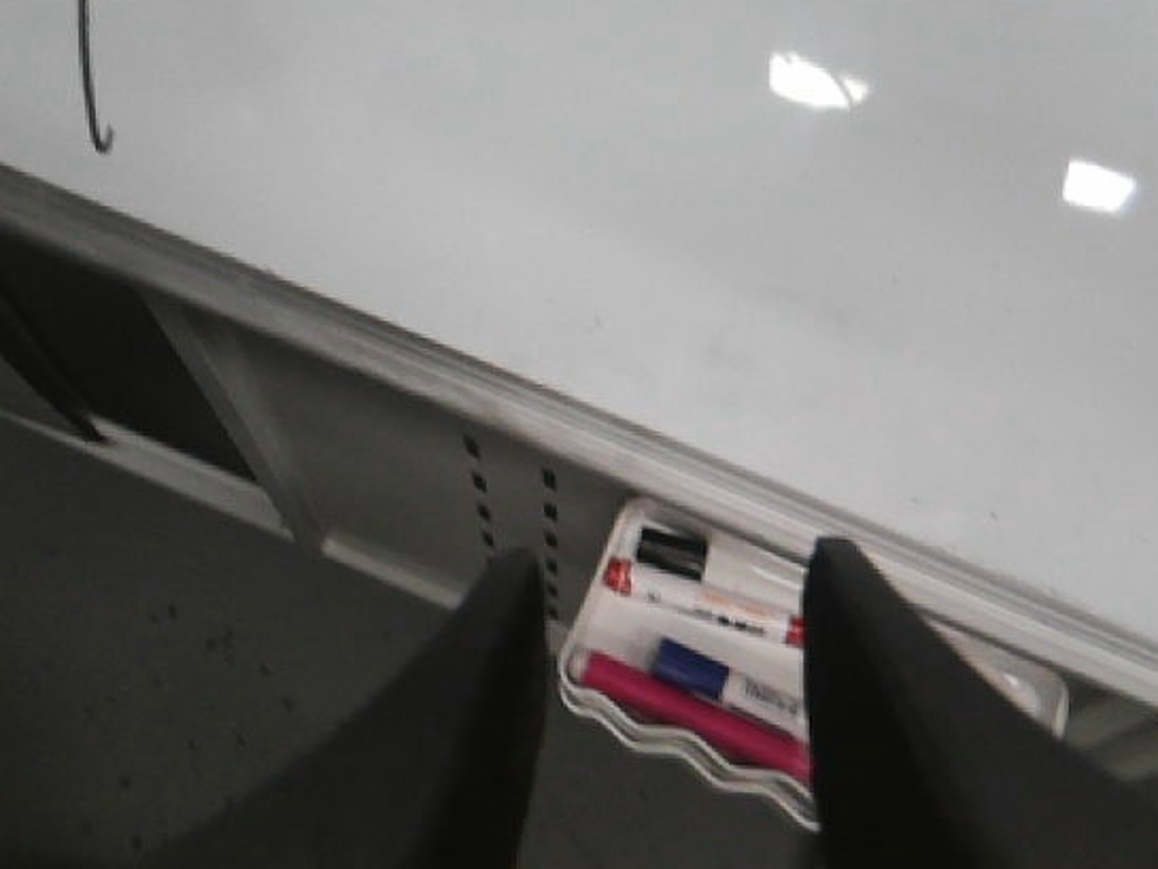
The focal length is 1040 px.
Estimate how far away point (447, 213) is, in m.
0.31
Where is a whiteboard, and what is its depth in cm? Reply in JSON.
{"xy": [693, 137], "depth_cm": 28.9}
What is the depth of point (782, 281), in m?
0.29
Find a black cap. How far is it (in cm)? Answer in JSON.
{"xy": [680, 555], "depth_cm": 46.2}
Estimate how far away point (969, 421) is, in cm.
29.5
